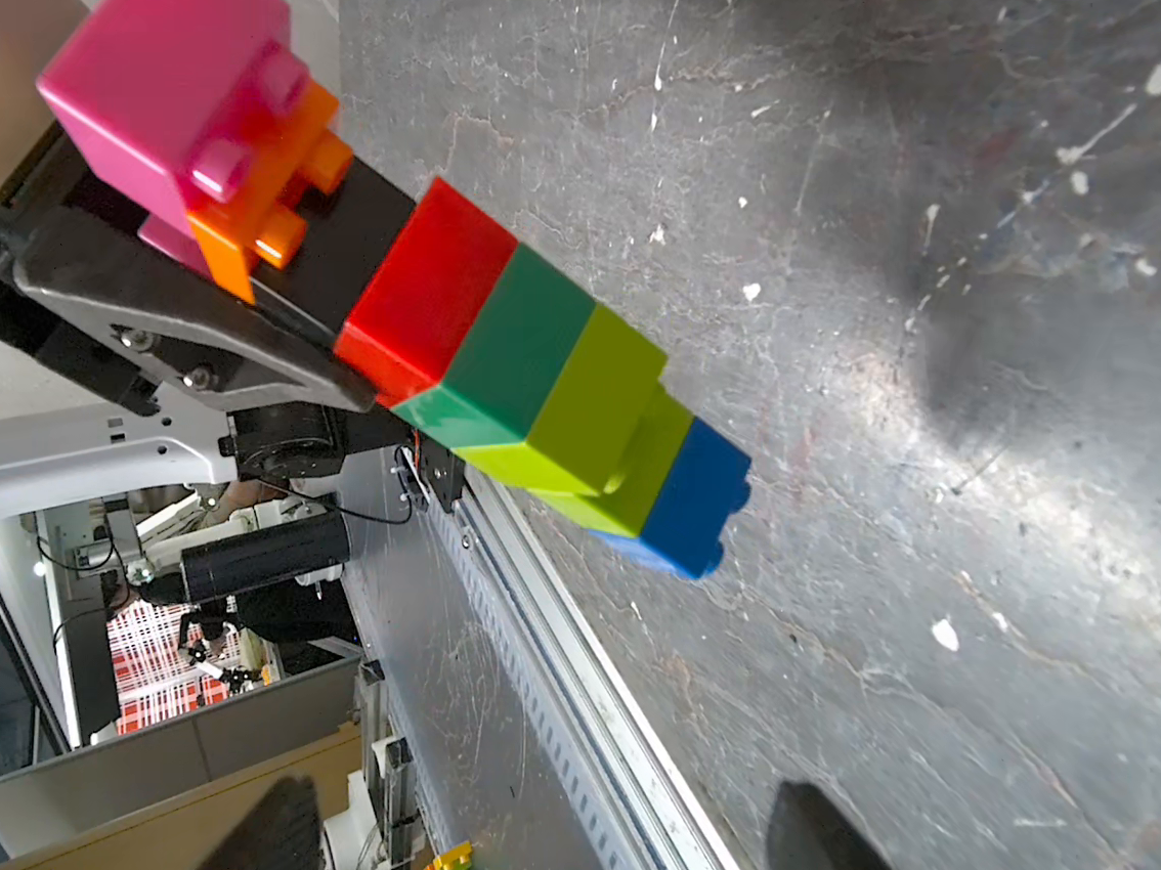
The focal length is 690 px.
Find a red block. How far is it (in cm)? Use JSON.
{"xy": [407, 324], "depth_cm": 12.6}
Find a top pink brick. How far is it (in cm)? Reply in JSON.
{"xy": [162, 86], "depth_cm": 10.9}
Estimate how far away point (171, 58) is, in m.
0.11
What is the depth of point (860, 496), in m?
0.21
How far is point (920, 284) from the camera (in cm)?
18.3
